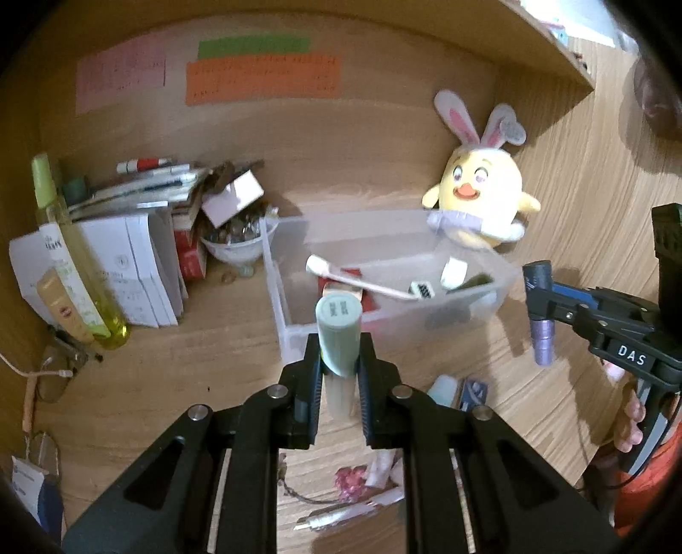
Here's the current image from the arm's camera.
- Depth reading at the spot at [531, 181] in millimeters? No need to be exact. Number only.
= 352
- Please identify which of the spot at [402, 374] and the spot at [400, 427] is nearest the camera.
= spot at [400, 427]
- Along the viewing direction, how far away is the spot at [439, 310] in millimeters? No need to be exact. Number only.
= 216
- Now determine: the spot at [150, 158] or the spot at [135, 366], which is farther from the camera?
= spot at [150, 158]
